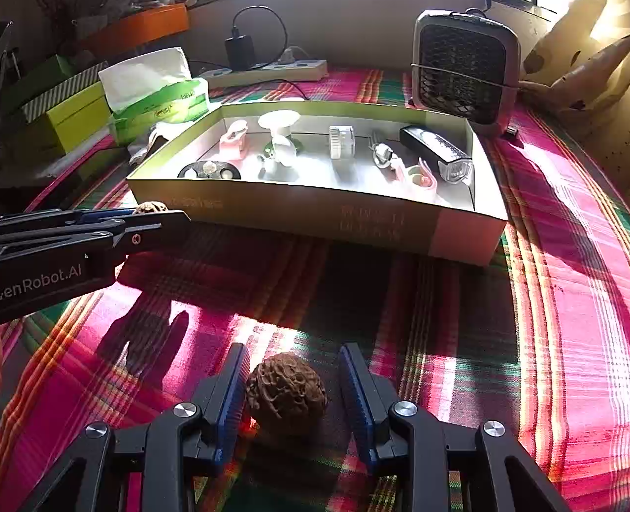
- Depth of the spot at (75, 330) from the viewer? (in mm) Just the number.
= 142
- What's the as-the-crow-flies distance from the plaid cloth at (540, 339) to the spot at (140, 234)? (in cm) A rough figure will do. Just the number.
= 20
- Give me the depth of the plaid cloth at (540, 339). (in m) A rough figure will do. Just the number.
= 0.12
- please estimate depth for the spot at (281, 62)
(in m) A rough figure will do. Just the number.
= 0.46
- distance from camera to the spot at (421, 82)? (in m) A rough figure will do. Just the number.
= 0.28
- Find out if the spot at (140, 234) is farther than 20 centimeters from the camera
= Nope.
